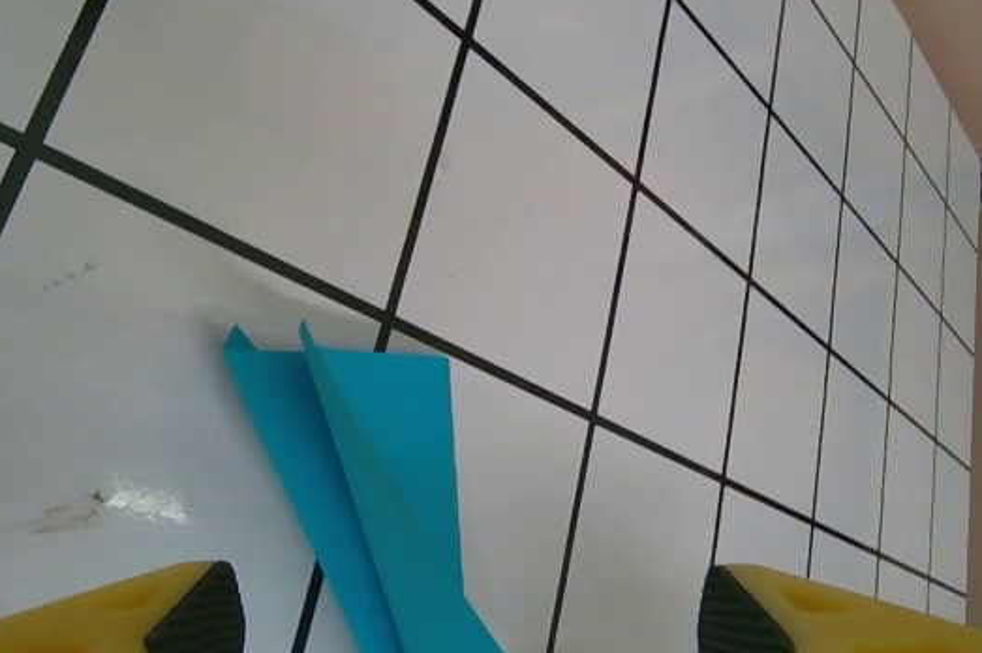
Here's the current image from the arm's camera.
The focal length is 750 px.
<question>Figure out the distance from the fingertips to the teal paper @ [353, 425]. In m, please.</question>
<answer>0.105</answer>
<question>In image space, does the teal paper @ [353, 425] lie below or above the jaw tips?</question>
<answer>above</answer>
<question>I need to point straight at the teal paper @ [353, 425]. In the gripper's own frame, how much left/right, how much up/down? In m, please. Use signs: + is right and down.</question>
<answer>(-0.030, 0.037)</answer>
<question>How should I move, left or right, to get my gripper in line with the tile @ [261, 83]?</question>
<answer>left</answer>
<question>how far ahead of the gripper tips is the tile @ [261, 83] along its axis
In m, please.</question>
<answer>0.133</answer>
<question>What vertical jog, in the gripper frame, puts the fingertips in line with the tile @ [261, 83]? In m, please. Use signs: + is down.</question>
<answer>-0.043</answer>
